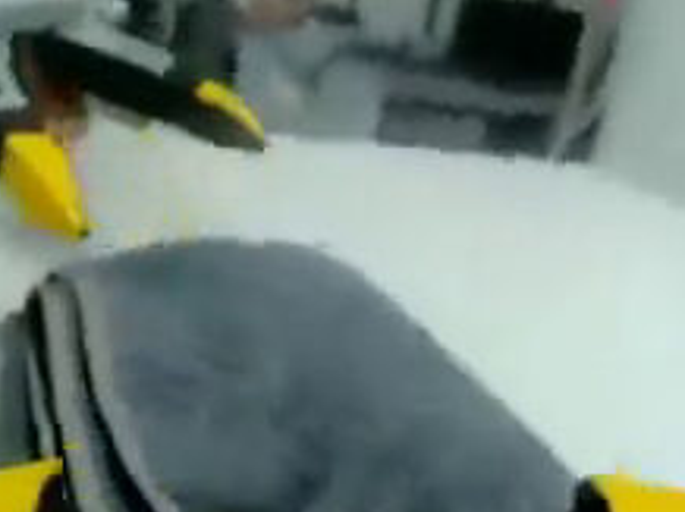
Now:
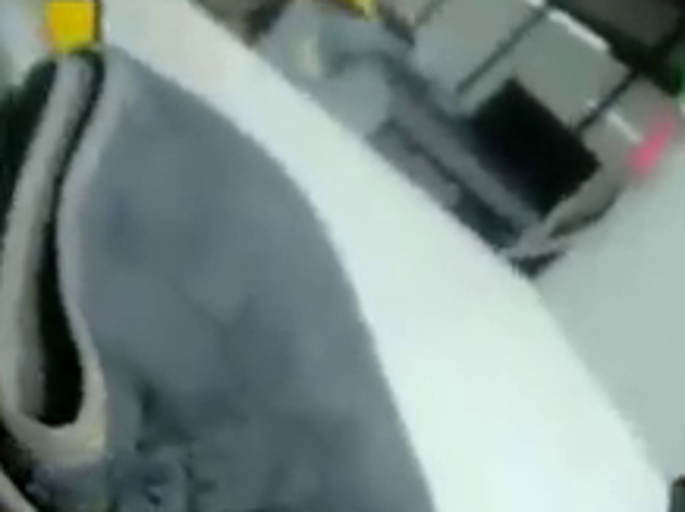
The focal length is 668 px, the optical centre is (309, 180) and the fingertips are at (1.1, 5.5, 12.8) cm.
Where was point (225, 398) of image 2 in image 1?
[303, 475]
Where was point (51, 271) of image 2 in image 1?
[114, 456]
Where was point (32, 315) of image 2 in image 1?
[114, 497]
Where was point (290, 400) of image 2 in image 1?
[370, 436]
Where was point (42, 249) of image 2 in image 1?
[100, 443]
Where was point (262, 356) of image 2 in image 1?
[328, 417]
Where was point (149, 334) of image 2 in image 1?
[215, 463]
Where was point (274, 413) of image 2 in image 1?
[356, 458]
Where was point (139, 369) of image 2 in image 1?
[216, 498]
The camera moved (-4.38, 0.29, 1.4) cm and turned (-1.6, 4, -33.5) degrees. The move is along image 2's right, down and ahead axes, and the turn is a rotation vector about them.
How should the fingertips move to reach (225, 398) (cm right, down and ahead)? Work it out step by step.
Same point in image 1: (303, 475)
Lens distortion: too large to triangulate
Depth ~ 15.5 cm
Right of the camera ~ -2.1 cm
Down from the camera ~ 5.3 cm
From the fingertips = (right, down, depth) - fingertips = (-2.1, 5.3, 15.5) - (1.1, 5.5, 12.8) = (-3.2, -0.2, 2.7) cm
Between the fingers? no
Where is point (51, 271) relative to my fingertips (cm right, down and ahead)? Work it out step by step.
Same point in image 1: (114, 456)
Lens distortion: too large to triangulate
Depth ~ 15.1 cm
Right of the camera ~ -6.2 cm
Down from the camera ~ 2.2 cm
From the fingertips = (right, down, depth) - fingertips = (-6.2, 2.2, 15.1) - (1.1, 5.5, 12.8) = (-7.3, -3.3, 2.3) cm
Between the fingers? no
